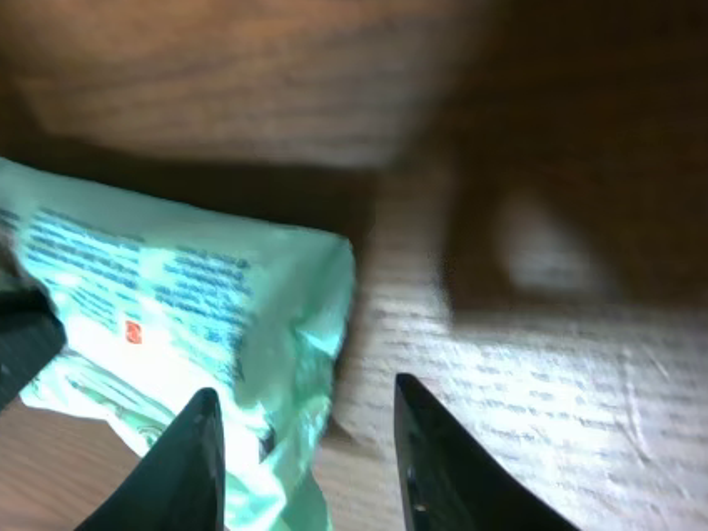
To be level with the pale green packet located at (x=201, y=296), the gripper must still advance 1.6 cm.
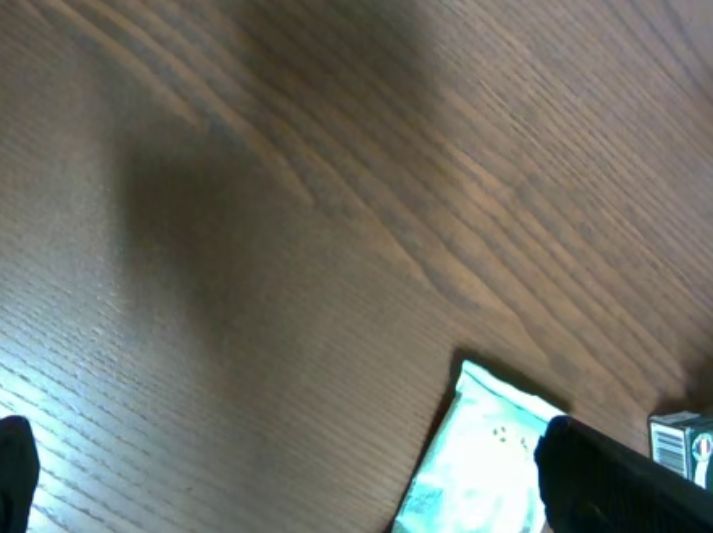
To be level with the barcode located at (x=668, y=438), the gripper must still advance 15.6 cm.
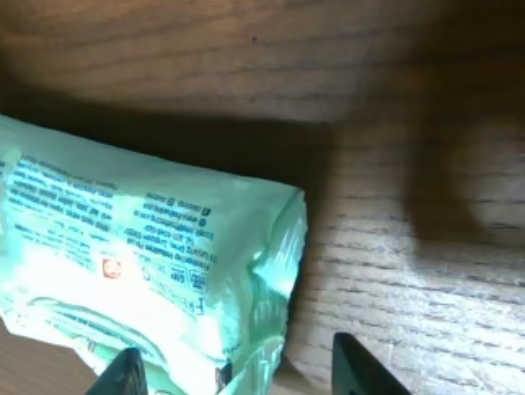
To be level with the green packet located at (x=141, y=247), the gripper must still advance 2.9 cm.
